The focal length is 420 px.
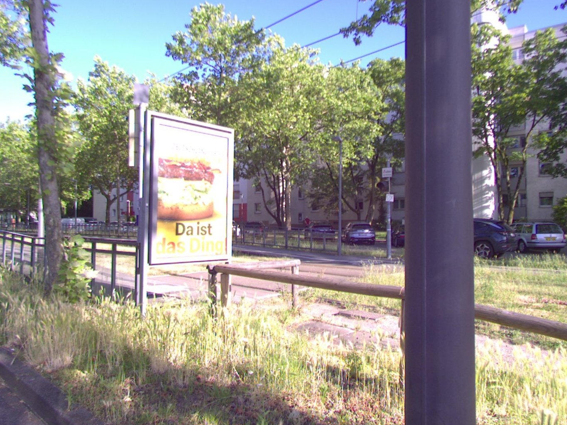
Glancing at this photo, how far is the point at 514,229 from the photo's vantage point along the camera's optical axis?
15.9 m

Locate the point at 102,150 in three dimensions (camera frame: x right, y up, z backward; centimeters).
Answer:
(-1625, 540, -3754)

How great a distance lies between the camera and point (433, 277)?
1026 cm

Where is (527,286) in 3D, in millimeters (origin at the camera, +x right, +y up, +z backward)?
(5029, -1497, -8566)

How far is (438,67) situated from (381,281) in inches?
298

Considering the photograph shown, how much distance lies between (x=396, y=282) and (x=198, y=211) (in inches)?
188

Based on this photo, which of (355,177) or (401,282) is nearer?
(401,282)

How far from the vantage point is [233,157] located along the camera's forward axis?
252 inches

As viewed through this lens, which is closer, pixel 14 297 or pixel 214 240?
pixel 214 240

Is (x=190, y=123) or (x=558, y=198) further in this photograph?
(x=558, y=198)

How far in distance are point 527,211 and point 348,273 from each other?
34.5 m

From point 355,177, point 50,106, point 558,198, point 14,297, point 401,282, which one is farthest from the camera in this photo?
point 355,177

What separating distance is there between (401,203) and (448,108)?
46.1 metres

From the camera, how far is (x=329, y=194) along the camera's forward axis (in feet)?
149

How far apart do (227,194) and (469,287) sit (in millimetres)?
4986

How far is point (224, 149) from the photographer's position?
20.4 feet

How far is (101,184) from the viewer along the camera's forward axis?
179 feet

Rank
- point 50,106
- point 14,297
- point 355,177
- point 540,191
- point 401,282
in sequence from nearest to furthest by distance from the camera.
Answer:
point 50,106, point 14,297, point 401,282, point 540,191, point 355,177

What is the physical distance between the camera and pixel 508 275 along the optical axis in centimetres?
1004

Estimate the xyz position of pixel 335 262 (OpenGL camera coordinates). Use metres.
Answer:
(1.77, -1.66, -14.09)

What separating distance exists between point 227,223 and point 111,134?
30.7 metres

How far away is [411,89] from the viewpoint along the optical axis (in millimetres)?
2083

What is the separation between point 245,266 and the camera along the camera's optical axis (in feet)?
16.9
